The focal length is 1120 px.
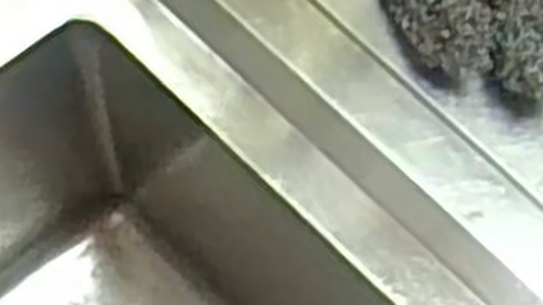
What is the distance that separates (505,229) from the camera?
0.612 m

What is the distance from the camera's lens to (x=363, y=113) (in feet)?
2.107

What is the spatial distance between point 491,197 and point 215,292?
0.324 meters

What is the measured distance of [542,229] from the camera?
612 mm

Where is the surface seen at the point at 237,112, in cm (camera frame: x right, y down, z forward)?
(-2.0, -2.4, 65.8)

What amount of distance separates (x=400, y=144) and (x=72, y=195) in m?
0.311

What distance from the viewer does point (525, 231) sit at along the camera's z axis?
0.612 meters

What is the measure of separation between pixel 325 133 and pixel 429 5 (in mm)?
95

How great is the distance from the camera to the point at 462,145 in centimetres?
63.1

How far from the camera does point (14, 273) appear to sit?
34.50 inches

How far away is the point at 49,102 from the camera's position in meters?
0.718

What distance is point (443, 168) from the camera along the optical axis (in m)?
0.625

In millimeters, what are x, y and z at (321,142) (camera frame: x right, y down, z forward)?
(28, -6, 645)

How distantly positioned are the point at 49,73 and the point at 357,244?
212 millimetres

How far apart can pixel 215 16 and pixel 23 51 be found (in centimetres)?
11.0

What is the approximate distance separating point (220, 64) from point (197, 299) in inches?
10.71

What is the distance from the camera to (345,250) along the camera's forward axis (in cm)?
61.8

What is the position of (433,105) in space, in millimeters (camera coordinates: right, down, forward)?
(93, -27, 640)
